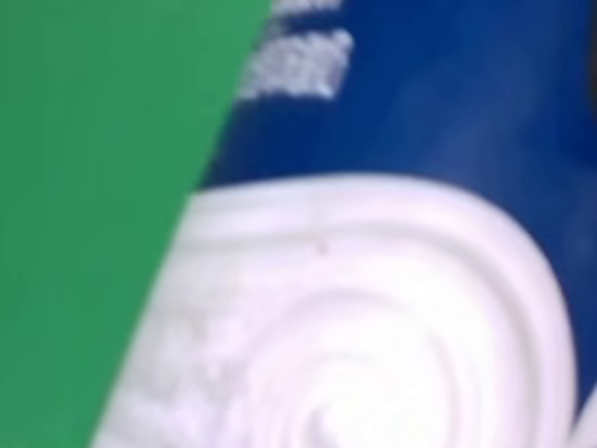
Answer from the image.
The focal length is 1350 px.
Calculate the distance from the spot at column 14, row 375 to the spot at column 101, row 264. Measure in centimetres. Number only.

4.2

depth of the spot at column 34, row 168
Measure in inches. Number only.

17.3

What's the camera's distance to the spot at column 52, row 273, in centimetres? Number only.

40.9

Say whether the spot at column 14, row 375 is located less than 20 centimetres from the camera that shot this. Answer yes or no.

no

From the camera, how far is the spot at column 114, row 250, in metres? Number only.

0.402

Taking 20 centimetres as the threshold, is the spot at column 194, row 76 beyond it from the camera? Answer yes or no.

yes

